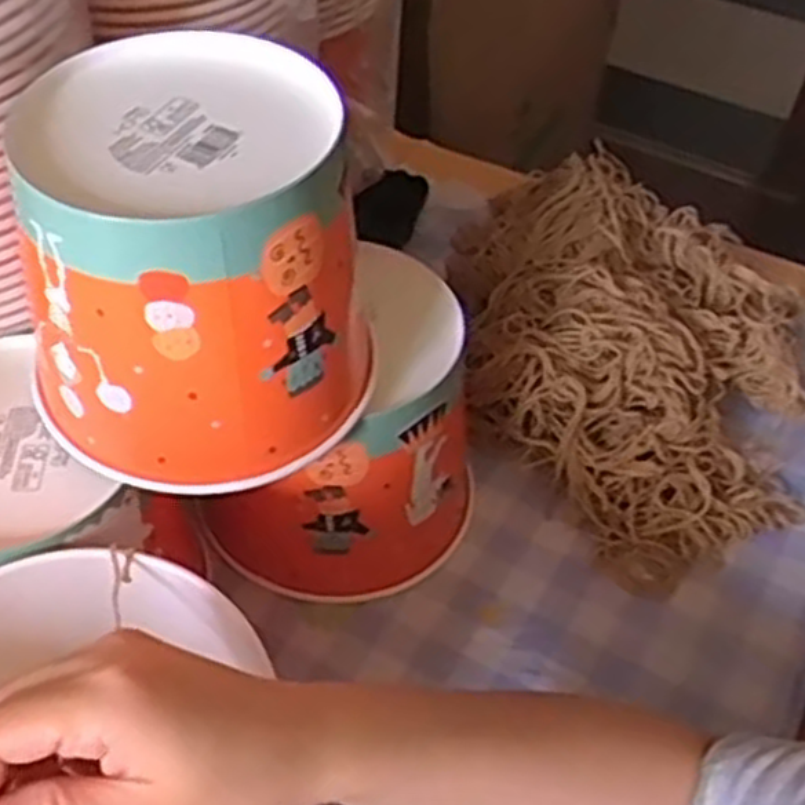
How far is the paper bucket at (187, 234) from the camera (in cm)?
43.4
